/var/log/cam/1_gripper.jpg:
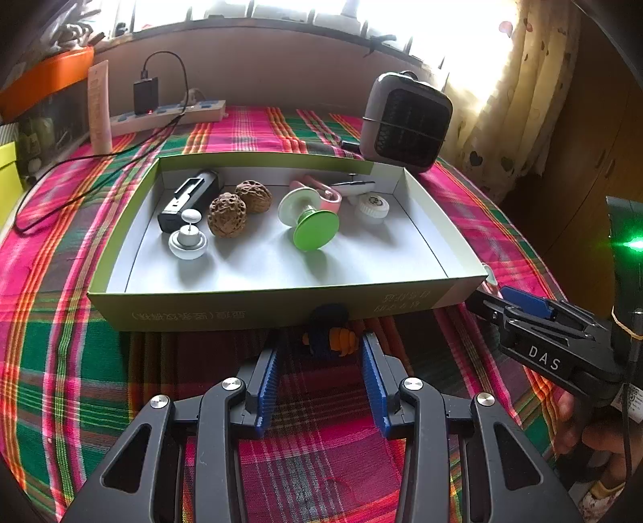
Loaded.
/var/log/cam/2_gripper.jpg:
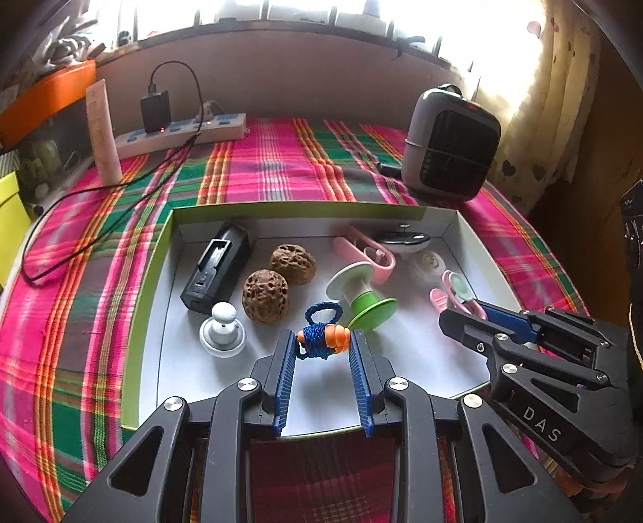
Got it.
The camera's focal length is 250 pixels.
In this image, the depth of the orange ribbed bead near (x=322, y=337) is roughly 11.6 cm.
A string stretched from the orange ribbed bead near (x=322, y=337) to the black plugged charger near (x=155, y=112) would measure 41.3 cm.
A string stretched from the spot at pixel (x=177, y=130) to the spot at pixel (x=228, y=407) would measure 39.7 cm.
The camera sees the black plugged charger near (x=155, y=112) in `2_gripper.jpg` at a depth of 26.3 cm.
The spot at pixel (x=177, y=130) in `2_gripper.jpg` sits 29.0 cm from the camera.
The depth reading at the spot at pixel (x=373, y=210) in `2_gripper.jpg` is 18.8 cm.
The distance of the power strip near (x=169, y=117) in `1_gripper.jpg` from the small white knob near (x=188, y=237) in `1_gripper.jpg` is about 33.2 cm.
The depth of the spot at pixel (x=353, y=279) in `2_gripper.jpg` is 14.4 cm.
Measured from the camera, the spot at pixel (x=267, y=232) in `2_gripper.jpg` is 18.4 cm away.
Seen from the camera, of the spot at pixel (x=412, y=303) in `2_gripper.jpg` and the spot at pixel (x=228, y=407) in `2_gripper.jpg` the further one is the spot at pixel (x=412, y=303) in `2_gripper.jpg`.
